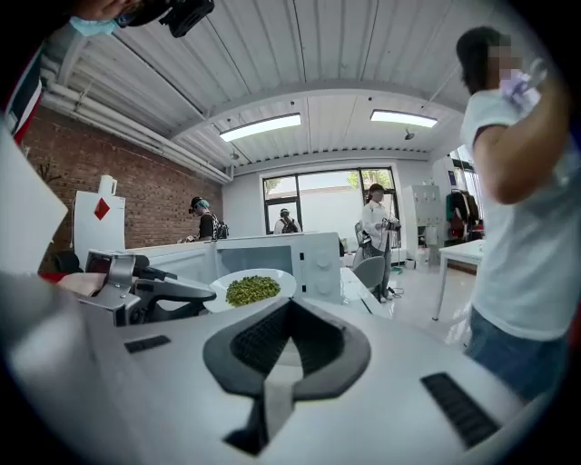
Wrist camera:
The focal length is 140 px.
Q1. what's the real distance the spot at pixel (252, 214) to the spot at pixel (285, 135)
Tell me briefly.
A1. Looks like 6.0 feet.

Q2. what's the real distance the spot at pixel (208, 189) to the spot at pixel (264, 198)
Tell me briefly.
A2. Looks like 4.4 feet.

Q3. what's the real distance the spot at pixel (379, 180) to the spot at pixel (210, 264)
Tell me briefly.
A3. Looks like 11.4 feet.

Q4. Is the spot at pixel (210, 264) or the spot at pixel (252, 214) the nearer one? Answer in a sentence.
A4. The spot at pixel (210, 264) is the nearer one.

Q5. Depth of the spot at pixel (379, 180) from the viewer? Tell me briefly.
A5. Around 8.9 feet.

Q6. Find the distance between the spot at pixel (376, 165) and the camera. Answer in a sentence.
A6. The depth is 8.8 feet.

